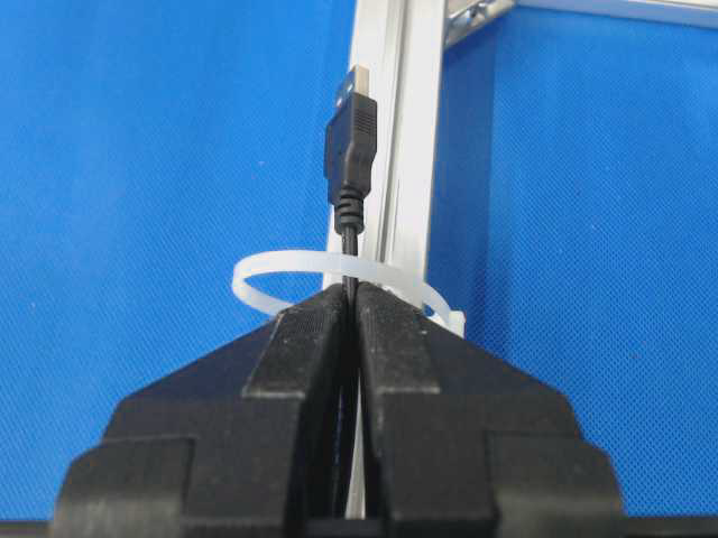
In camera coordinates, the spot at (562, 298) has a depth of 0.238 m.
The spot at (101, 91) has a depth from the camera of 0.262 m.
Out of the spot at (691, 509) and the spot at (65, 111), the one further from the camera is the spot at (65, 111).
